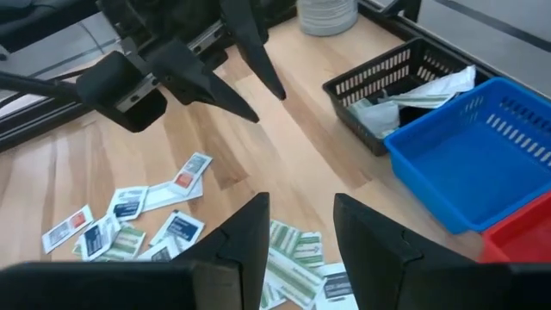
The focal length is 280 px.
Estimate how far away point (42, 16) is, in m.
0.658
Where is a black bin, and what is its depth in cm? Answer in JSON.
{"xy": [417, 63], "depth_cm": 37.6}
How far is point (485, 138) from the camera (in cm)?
31.7
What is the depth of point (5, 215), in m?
0.394
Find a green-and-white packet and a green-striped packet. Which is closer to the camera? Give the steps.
Green-and-white packet: pixel (284, 232), depth ≈ 30.1 cm
Green-striped packet: pixel (294, 279), depth ≈ 27.2 cm
Comparison: 27.2 < 30.1
Answer: green-striped packet
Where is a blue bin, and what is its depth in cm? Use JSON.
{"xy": [471, 151], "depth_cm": 31.1}
